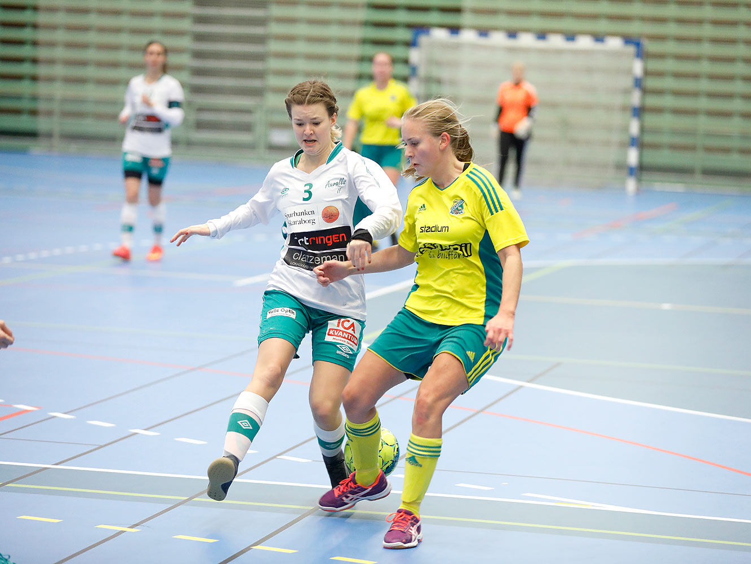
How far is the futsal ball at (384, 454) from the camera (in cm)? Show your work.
Endpoints: (343, 451), (400, 451)
Actual size ≈ 24.1 cm
Size in pixels = 400 − 343 = 57 px
Focal length ≈ 1860 px
Depth = focal length × actual size / size in pixels = 1860 × 24.1 / 57 = 786.4 cm
